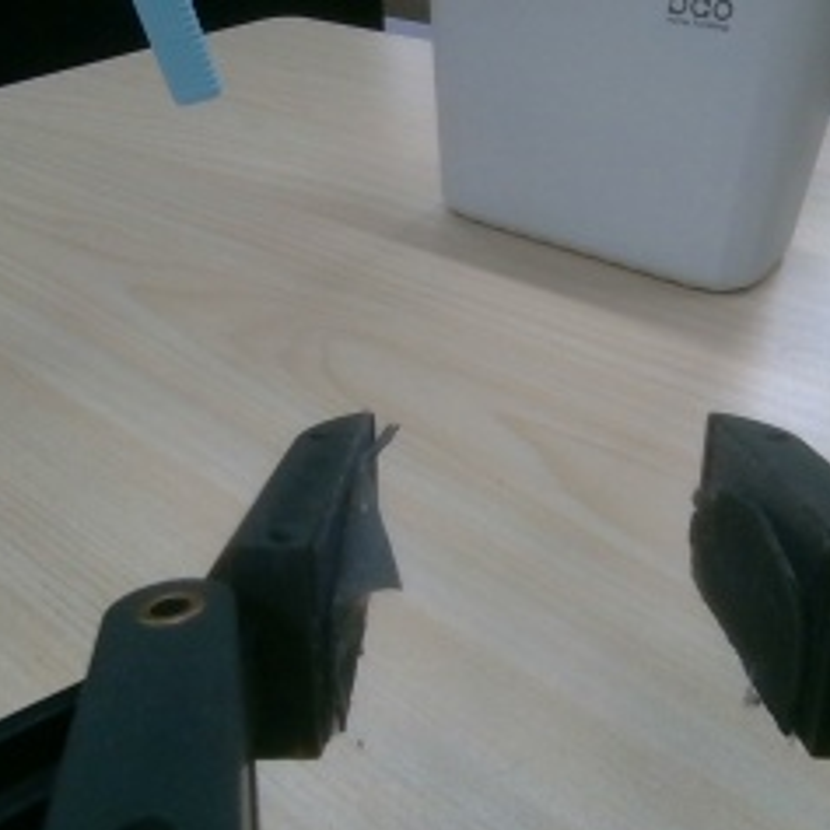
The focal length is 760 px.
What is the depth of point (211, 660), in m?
0.060
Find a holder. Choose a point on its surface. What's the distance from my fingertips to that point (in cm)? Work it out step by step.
Where the fingertips would meet: pixel (531, 464), depth ≈ 11.2 cm
Holder: pixel (639, 120), depth ≈ 25.3 cm
Forward = object depth - fingertip depth = 25.3 - 11.2 = 14.1 cm
Right of the fingertips ≈ 4.7 cm
Down from the fingertips ≈ -10.6 cm
Distance = √(forward² + right² + down²) = √(14.1² + 4.7² + (-10.6)²) = 18.3 cm
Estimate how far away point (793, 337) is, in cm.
25.8
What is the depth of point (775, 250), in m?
0.275
